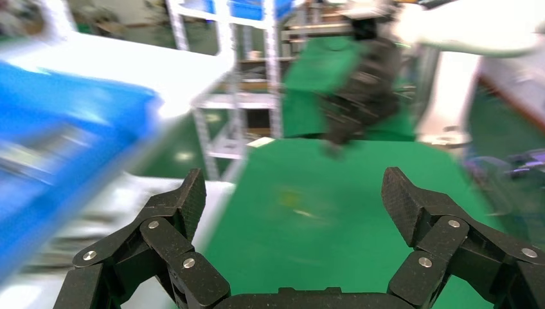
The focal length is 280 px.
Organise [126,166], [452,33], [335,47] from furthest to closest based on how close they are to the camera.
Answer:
[335,47] > [452,33] > [126,166]

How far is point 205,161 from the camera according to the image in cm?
217.5

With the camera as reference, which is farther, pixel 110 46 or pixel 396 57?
pixel 110 46

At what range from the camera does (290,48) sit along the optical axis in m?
2.29

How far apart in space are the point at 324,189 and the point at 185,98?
1.221ft

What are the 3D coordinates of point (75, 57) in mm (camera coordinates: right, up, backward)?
(-461, 234, -646)

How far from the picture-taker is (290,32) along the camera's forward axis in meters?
2.30

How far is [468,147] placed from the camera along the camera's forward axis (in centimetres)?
202.9

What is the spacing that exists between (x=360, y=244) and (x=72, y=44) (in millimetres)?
820

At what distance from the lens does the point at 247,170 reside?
75.6cm

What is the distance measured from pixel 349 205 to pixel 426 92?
55.54 inches

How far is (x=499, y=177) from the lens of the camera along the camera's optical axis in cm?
174.0

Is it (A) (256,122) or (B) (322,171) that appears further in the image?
(A) (256,122)

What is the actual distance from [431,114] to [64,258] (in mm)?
1720

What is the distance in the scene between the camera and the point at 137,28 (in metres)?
5.12

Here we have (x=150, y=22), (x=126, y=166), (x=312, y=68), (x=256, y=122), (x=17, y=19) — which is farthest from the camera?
(x=150, y=22)

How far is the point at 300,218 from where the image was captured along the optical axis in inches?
23.63

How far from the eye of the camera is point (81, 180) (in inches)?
12.50

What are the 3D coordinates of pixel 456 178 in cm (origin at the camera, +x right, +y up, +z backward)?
(43.9, -4.9, -66.4)

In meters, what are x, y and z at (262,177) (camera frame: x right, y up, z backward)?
(-0.027, -0.050, -0.726)

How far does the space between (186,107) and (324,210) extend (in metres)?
0.36

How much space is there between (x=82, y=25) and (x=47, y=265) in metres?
4.46

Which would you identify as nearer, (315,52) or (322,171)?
(322,171)
